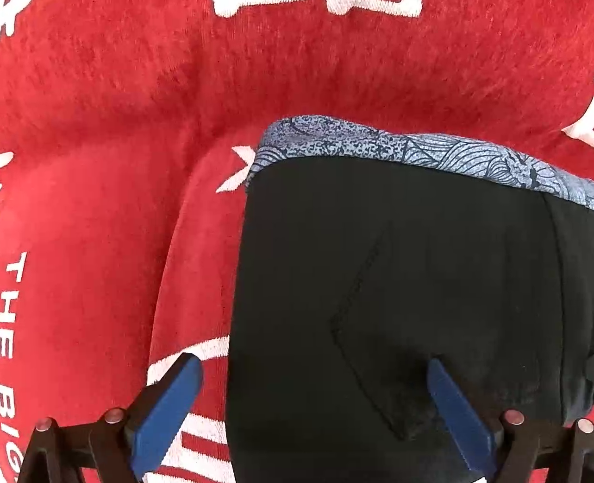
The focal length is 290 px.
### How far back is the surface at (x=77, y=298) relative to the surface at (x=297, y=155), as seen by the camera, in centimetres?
Approx. 5.1 cm.

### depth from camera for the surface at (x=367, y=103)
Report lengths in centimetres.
Approx. 22.1 cm.

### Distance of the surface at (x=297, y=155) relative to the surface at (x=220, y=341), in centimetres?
Approx. 12.9 cm.

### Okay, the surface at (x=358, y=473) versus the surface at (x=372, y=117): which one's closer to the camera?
The surface at (x=358, y=473).

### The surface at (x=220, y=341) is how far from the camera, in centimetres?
Approx. 18.1 cm.

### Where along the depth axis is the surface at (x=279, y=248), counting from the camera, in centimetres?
Approx. 12.0 cm.

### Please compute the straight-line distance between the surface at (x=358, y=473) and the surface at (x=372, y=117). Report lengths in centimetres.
Approx. 25.7 cm.

